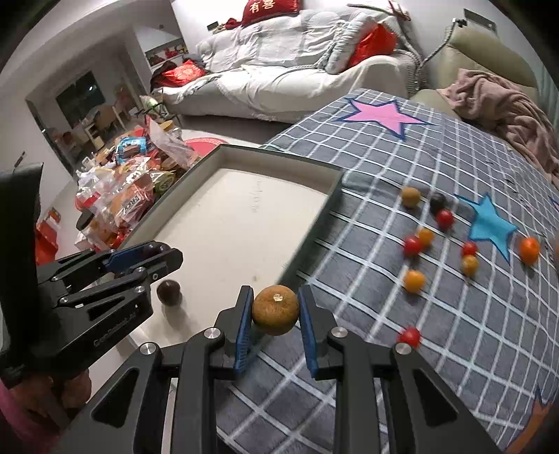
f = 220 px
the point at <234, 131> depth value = 161 centimeters
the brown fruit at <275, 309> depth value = 10 centimeters
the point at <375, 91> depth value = 47 centimeters
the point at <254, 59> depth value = 145 centimeters
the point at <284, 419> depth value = 13 centimeters
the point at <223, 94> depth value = 135 centimeters
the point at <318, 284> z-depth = 20 centimeters
